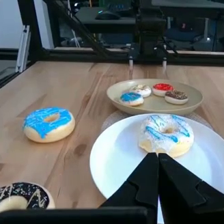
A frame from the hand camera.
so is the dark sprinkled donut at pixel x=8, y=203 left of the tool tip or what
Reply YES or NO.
YES
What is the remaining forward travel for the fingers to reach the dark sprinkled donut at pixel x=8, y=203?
9 cm
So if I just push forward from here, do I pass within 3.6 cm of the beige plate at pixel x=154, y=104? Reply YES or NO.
NO
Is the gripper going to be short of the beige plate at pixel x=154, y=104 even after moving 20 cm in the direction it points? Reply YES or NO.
YES
